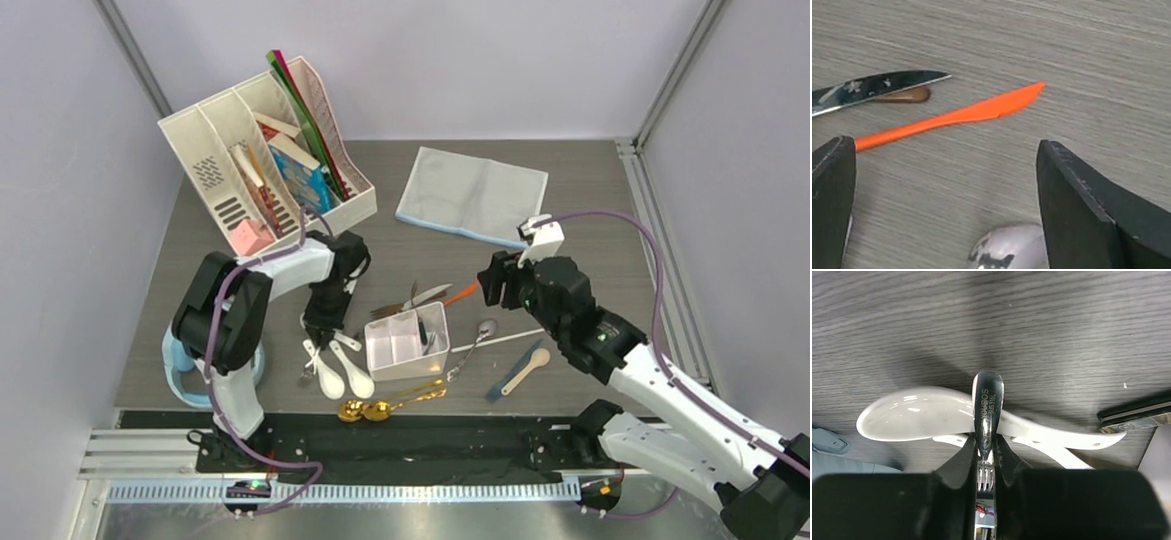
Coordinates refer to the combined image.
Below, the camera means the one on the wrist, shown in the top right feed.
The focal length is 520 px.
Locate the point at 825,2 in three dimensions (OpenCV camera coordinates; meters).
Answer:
(-0.125, -0.100, 0.374)

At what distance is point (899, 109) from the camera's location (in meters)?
0.349

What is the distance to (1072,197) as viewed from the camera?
4.34 inches

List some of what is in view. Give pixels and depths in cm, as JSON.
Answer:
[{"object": "ornate silver spoon", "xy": [993, 260], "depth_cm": 31.7}, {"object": "silver knife", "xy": [838, 95], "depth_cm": 34.5}, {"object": "orange knife", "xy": [951, 118], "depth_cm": 34.1}]

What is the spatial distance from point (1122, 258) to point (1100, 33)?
283mm

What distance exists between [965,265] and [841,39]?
0.181 metres

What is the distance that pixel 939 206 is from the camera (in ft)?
1.090

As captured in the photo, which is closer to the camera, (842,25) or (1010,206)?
(1010,206)

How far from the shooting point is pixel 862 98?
341 mm

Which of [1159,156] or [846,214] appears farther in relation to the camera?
[1159,156]

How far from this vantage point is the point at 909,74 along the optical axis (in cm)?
34.2

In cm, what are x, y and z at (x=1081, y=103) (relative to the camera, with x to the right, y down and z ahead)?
(5.8, -2.0, 33.7)

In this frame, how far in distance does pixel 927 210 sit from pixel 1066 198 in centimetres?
22.6

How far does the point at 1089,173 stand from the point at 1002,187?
0.213m

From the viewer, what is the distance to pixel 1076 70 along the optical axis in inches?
13.46

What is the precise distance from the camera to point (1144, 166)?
324 millimetres

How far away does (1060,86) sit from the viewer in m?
0.341

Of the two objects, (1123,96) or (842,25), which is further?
(842,25)
